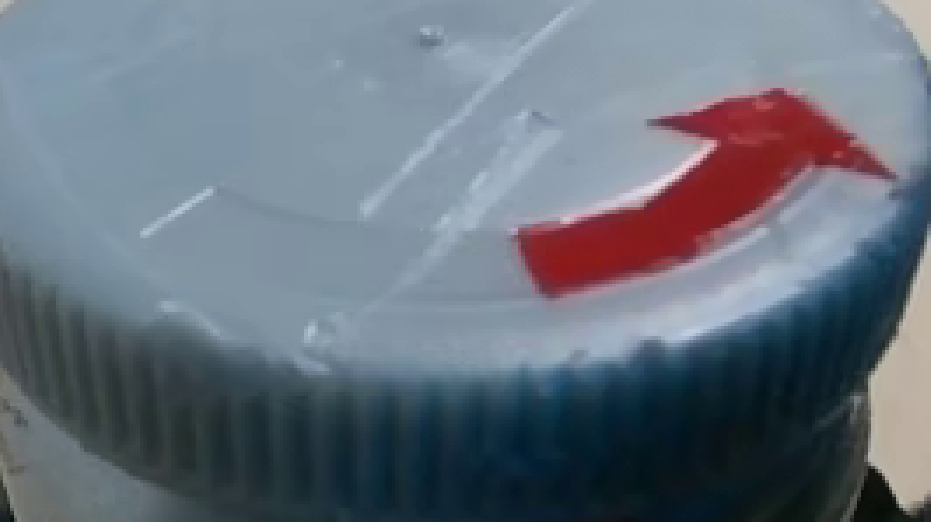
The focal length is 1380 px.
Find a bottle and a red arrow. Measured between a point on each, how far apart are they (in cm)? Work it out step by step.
Bottle: pixel (442, 236), depth ~ 6.3 cm
Red arrow: pixel (771, 134), depth ~ 6.7 cm
Difference across the image ~ 1.7 cm
Depth difference = 6.7 - 6.3 = 0.4 cm
Distance = sqrt(difference across the image**2 + depth difference**2) = sqrt(1.7**2 + 0.4**2) = 1.7 cm
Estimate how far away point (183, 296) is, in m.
0.062
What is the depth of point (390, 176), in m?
0.066
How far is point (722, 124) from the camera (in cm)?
6.8
